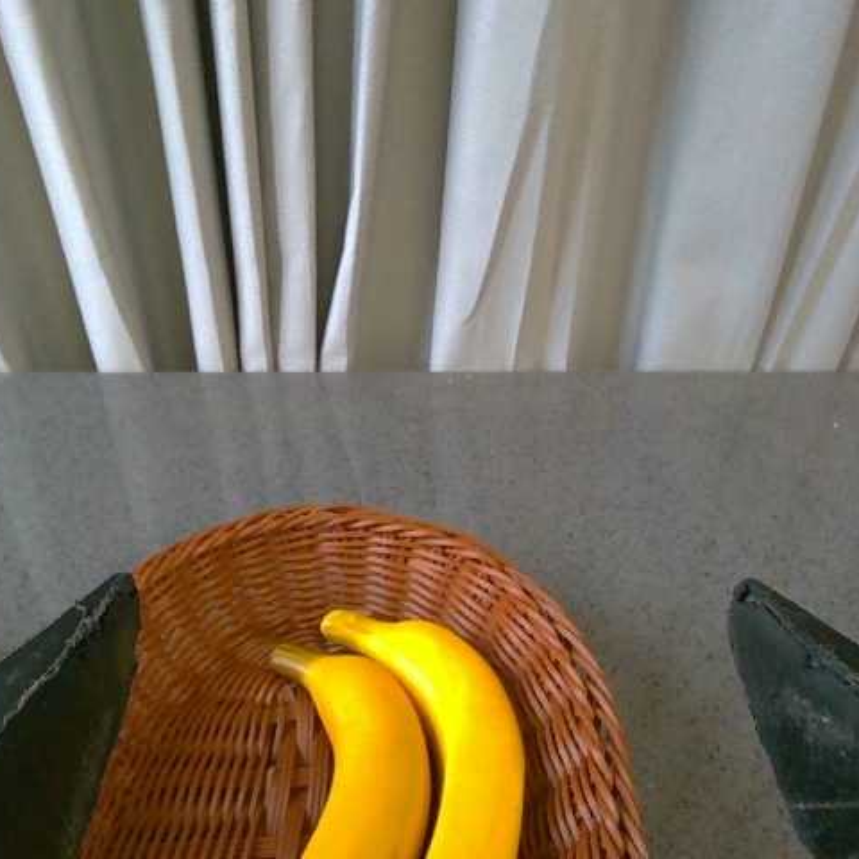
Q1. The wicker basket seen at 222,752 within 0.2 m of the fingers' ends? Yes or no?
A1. No

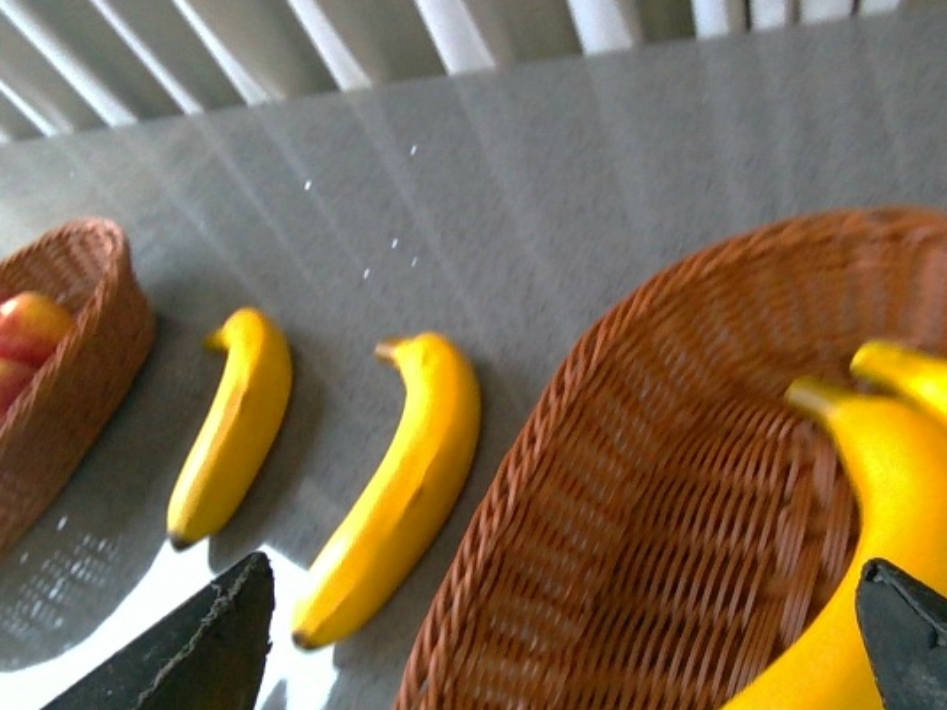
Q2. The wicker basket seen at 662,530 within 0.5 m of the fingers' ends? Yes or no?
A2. Yes

